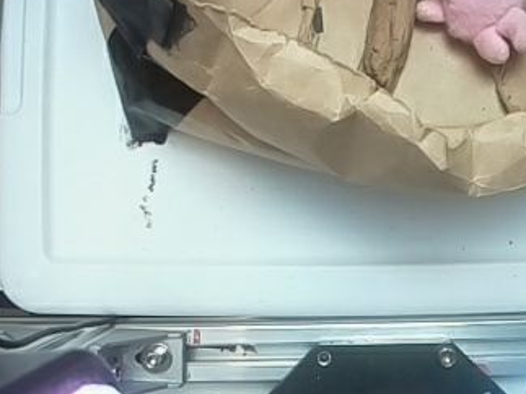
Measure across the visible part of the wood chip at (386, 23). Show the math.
Actual span ≈ 2.3 cm
Endpoints: (368, 20), (412, 29)
Span in pixels = √((412 - 368)² + (29 - 20)²) = 45 px
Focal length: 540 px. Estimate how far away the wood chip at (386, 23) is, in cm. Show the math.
Distance from the camera = focal length · actual span / span in pixels = 540 · 2.3 / 45 = 27.6 cm
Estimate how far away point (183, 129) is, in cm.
27.1
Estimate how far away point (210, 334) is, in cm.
28.1
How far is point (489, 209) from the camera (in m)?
0.27
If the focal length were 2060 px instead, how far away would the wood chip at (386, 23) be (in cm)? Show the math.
Distance from the camera = focal length · actual span / span in pixels = 2060 · 2.3 / 45 = 105.3 cm
